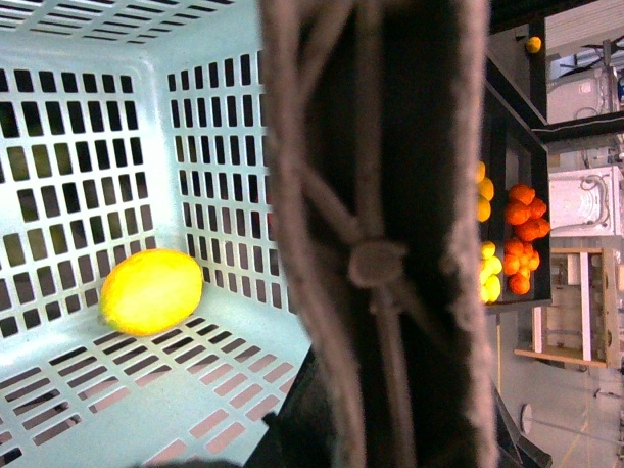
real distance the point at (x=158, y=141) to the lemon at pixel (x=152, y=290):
4.6 inches
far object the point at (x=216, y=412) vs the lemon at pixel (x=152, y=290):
the lemon at pixel (x=152, y=290)
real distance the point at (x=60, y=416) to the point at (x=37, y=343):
2.8 inches
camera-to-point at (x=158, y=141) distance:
12.6 inches
